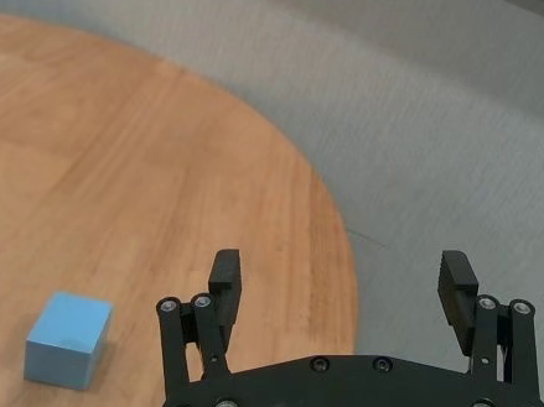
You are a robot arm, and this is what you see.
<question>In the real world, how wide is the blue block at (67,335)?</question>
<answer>The breadth of the blue block at (67,335) is about 3.3 cm.</answer>
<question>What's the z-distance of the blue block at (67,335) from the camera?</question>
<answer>Relative to the camera, the blue block at (67,335) sits at a depth of 23.1 cm.</answer>
